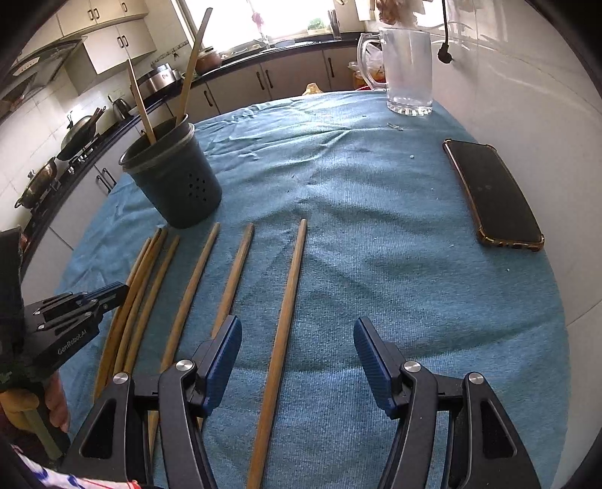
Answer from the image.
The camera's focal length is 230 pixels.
**The point at 284,140 and the point at 282,435: which is further from the camera?
[1] the point at 282,435
[2] the point at 284,140**
2

**Camera-to-point at 248,423 range?
[1] 16.9 centimetres
[2] 11.3 centimetres**
2

**Which is nearest the camera out of the point at 227,109 and the point at 113,219?
[1] the point at 227,109
[2] the point at 113,219**
2

**The point at 310,384 — depth?
[1] 20.1 centimetres
[2] 12.2 centimetres**
2

**Is the point at 227,222 less than 10 centimetres out from the lens?
[1] No
[2] Yes**
1

**How far is the point at 248,423 located from the point at 227,109?
[1] 276.5 centimetres
[2] 160.9 centimetres**
2

**How far from the point at 113,219 is the point at 284,140?
[1] 17.2 centimetres
[2] 9.4 centimetres
[3] 57.7 centimetres
[4] 31.5 centimetres**
4

